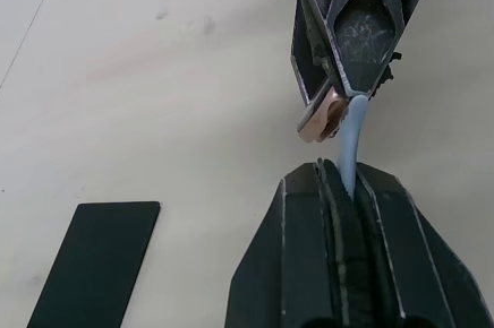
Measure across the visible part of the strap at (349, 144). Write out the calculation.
Real size ≈ 1.7 cm
Edges: (344, 184), (357, 95)
Apparent size = √((357 - 344)² + (184 - 95)²) = 90 px
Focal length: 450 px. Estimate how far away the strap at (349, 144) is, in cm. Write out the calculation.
Distance = focal length × real size / apparent size = 450 × 1.7 / 90 = 8.5 cm
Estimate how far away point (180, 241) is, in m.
0.202
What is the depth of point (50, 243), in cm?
22.8
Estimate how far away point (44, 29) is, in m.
0.364
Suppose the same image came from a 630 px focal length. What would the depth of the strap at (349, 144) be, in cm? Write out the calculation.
Distance = focal length × real size / apparent size = 630 × 1.7 / 90 = 11.9 cm
